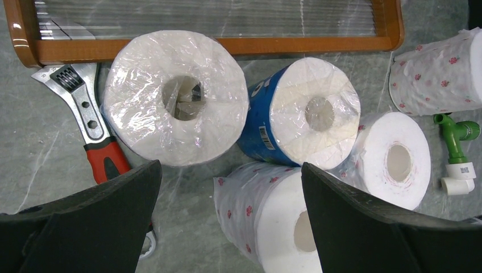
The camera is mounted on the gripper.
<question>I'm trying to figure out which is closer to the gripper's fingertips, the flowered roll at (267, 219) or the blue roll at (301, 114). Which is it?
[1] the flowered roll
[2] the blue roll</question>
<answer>1</answer>
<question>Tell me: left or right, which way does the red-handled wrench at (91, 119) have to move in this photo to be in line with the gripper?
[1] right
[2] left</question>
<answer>1</answer>
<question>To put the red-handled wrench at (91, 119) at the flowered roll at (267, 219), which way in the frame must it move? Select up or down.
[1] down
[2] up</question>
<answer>1</answer>
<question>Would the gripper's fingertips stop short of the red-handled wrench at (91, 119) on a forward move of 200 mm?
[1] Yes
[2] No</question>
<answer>2</answer>
